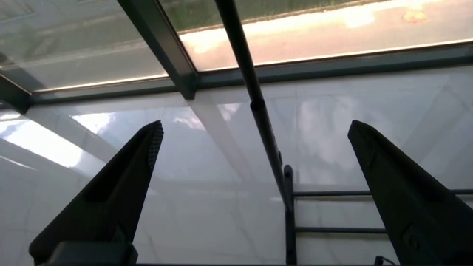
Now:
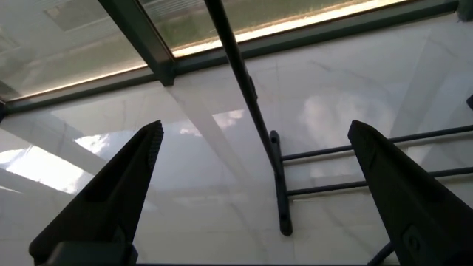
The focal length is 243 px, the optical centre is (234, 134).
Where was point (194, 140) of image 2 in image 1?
[213, 161]
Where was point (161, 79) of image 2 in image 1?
[182, 91]
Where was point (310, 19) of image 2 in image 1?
[333, 52]
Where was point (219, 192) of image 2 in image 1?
[234, 217]
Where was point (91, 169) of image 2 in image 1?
hidden
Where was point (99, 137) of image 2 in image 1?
hidden
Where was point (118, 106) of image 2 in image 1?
[141, 113]
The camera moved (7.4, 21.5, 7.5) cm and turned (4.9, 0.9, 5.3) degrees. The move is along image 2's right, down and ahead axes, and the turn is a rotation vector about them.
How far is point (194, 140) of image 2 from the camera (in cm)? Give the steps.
In image 1: (213, 161)
Lens distortion: small
Corrected for the turn = (213, 161) rotated by (-4.9, -0.9, -5.3) degrees = (212, 184)
Parallax in y = 184 - 140 = 44 px
Pixels from centre = 184 - 134 = 50 px
Depth = (focal length * move down - pixels from centre * move ahead) / parallax = (243 * 21.5 - 50 * 7.5) / 44 = (5224.5 - 375) / 44 = 4849.5 / 44 = 110.2 cm
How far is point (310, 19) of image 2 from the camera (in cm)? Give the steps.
In image 1: (333, 52)
Lens distortion: small
Corrected for the turn = (333, 52) rotated by (-4.9, -0.9, -5.3) degrees = (319, 67)
Parallax in y = 67 - 19 = 48 px
Pixels from centre = 67 - 134 = -67 px
Depth = (focal length * move down - pixels from centre * move ahead) / parallax = (243 * 21.5 - (-67) * 7.5) / 48 = (5224.5 - (-502.5)) / 48 = 5727 / 48 = 119.3 cm
